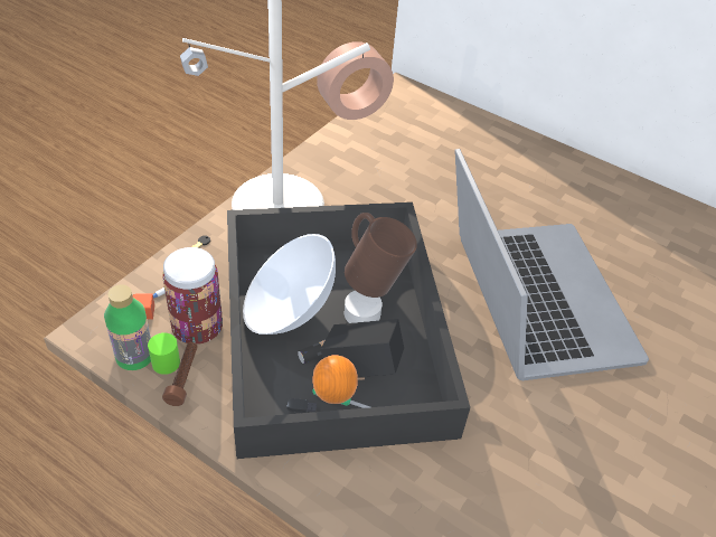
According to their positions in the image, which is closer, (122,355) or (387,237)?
(122,355)

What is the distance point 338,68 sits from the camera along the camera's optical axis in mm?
1193

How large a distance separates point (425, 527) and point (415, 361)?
0.25 metres

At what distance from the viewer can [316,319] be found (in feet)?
3.81

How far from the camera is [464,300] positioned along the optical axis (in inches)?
47.69

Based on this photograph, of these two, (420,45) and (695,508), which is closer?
(695,508)

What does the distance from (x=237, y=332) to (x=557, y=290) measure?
0.52 metres

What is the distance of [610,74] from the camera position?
1.38m

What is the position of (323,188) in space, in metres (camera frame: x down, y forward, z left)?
(-0.144, 1.380, 0.061)

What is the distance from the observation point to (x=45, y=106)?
2.55m

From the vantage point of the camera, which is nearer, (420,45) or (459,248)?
(459,248)

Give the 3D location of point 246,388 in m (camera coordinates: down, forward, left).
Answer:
(0.167, 1.066, 0.155)

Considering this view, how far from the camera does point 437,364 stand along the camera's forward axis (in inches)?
42.88

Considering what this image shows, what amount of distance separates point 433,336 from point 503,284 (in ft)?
0.43

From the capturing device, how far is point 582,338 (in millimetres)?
1155

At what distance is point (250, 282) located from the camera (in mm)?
1205

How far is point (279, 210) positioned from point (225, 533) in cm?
74.0

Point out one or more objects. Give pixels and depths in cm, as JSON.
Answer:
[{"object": "bolt", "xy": [177, 389], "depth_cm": 102.6}, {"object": "bottle", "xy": [128, 329], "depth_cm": 101.6}, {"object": "nut", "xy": [191, 55], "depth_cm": 104.9}, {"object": "laptop", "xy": [555, 288], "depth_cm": 122.5}]
